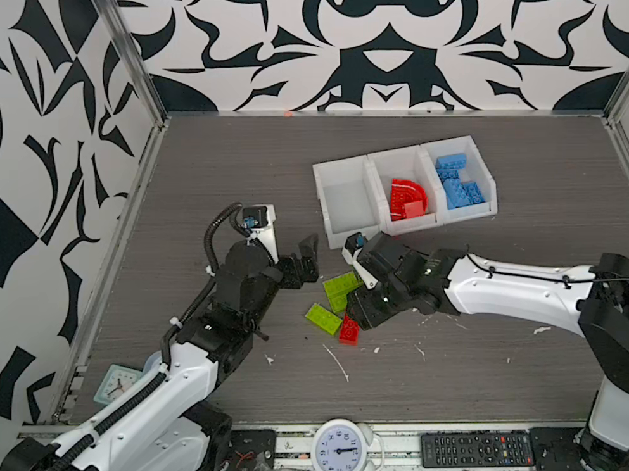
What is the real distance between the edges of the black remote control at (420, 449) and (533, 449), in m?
0.180
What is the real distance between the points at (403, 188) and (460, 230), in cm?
15.2
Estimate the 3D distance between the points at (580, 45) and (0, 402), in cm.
132.0
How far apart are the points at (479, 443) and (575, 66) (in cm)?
87.9
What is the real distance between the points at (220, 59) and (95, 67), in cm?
26.4
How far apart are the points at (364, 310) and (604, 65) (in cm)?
86.5
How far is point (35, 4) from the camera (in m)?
0.834
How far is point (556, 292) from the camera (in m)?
0.513
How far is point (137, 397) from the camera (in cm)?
50.1
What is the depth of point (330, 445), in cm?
74.1
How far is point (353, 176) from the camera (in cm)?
106.2
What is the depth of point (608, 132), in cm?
125.5
